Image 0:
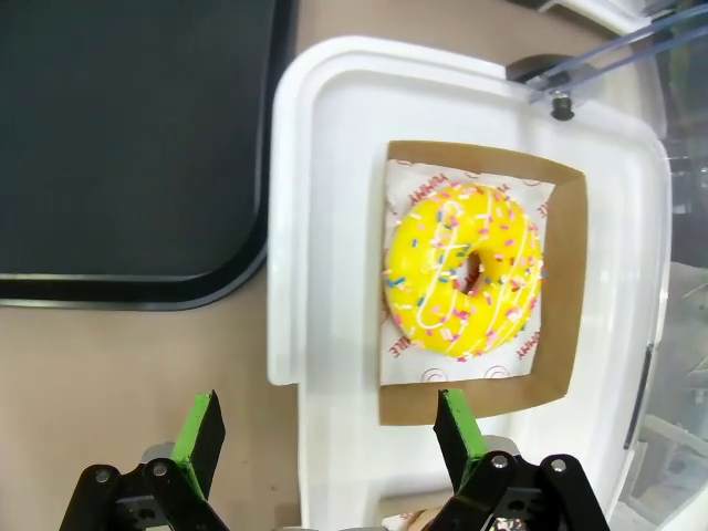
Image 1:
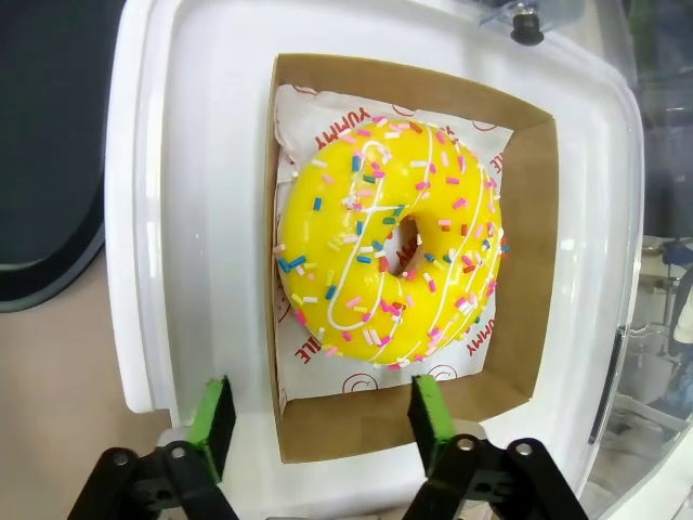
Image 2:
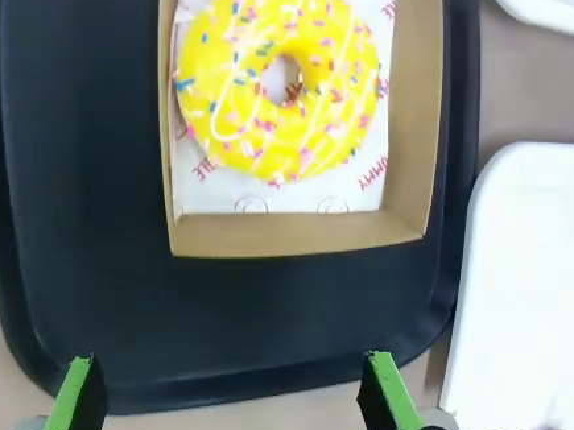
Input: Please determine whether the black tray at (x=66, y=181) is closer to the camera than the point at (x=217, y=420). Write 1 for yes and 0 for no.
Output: 1
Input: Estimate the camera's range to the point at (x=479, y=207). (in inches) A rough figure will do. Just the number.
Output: 10
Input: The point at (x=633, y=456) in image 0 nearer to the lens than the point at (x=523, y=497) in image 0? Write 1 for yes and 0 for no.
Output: 0
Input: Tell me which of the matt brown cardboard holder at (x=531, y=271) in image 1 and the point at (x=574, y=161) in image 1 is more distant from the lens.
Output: point at (x=574, y=161) in image 1
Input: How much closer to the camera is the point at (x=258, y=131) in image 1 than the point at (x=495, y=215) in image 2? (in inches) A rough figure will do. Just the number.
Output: 6
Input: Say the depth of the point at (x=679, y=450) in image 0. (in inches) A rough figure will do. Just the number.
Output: 10
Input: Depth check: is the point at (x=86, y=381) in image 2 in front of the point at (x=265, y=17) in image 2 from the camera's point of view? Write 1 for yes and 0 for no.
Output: 1
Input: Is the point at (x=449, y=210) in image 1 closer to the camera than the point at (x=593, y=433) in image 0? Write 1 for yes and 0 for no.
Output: 1
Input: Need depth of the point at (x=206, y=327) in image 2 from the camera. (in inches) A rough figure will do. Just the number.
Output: 10
